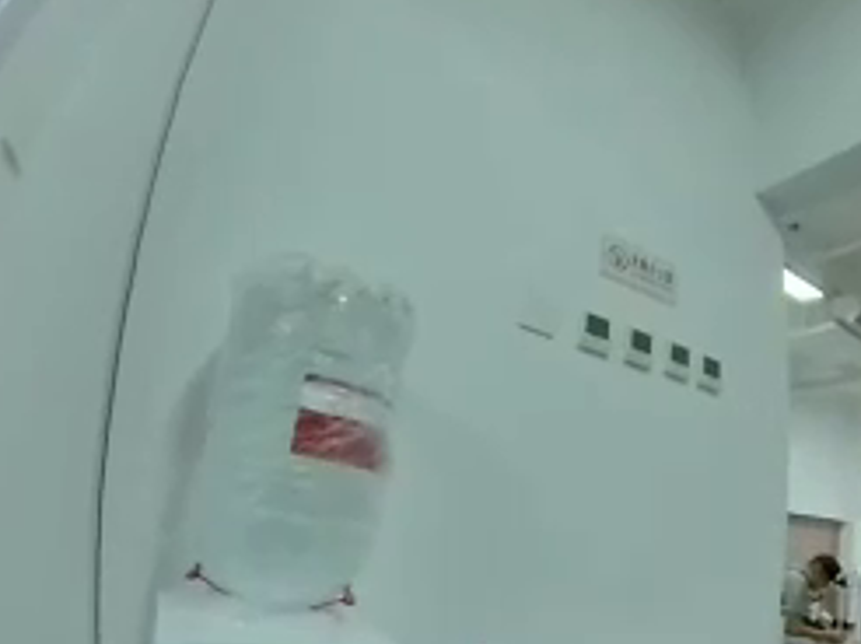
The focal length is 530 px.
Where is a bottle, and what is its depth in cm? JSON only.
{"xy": [302, 393], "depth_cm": 60.7}
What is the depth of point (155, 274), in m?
0.752
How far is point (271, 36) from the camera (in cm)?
87.4
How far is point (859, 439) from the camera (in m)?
4.688
